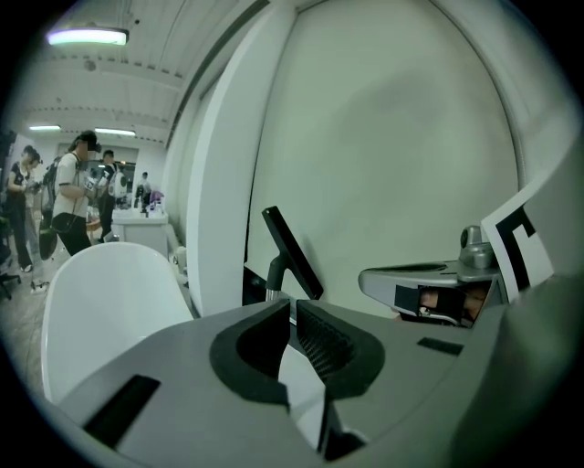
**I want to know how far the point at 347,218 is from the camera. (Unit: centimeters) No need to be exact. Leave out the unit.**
29

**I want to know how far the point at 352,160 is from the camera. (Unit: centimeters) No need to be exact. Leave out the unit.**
28

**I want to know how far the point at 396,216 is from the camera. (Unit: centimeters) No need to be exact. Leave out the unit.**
23

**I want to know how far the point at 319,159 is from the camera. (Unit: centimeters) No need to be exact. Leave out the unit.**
33

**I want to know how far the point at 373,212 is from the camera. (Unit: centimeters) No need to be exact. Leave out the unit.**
26

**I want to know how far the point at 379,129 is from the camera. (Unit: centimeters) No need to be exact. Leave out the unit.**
24

